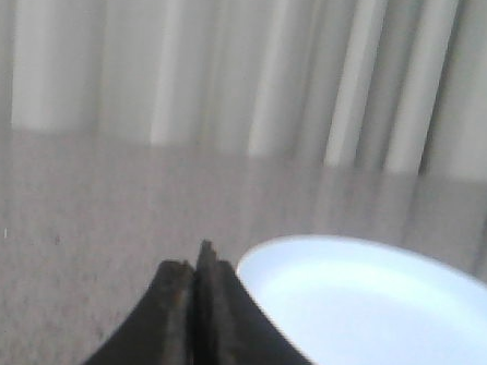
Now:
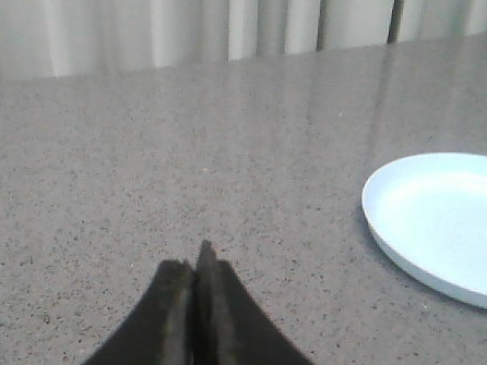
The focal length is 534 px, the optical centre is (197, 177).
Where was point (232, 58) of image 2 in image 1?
[328, 162]
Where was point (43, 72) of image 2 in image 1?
[140, 138]
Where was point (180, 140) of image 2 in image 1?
[269, 211]
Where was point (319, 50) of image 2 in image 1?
[422, 174]
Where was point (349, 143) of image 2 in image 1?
[461, 250]
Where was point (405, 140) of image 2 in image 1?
out of view
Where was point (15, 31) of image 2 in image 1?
[125, 94]
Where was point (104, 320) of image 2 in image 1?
hidden
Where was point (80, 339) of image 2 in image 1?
hidden
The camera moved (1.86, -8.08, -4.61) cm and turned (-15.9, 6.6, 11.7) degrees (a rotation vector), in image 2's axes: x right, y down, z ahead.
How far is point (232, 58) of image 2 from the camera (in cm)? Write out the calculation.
In image 1: (328, 162)
Lens distortion: small
Without the rotation = (328, 162) rotated by (15.9, -6.6, -11.7) degrees = (248, -10)
Disparity in y = -10 − 58 = -68 px
Pixels from centre = -10 − 177 = -187 px
Depth = (focal length × move down − pixels from centre × move ahead) / disparity = (534 × (-8.08) − (-187) × (-4.61)) / (-68) = (-4314.72 − 862.07) / (-68) = -5176.79 / (-68) = 76.1 cm
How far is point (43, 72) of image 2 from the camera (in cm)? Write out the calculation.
In image 1: (140, 138)
Lens distortion: small
Without the rotation = (140, 138) rotated by (15.9, -6.6, -11.7) degrees = (48, 1)
Disparity in y = 1 − 72 = -71 px
Pixels from centre = 1 − 177 = -176 px
Depth = (focal length × move down − pixels from centre × move ahead) / disparity = (534 × (-8.08) − (-176) × (-4.61)) / (-71) = (-4314.72 − 811.36) / (-71) = -5126.08 / (-71) = 72.2 cm
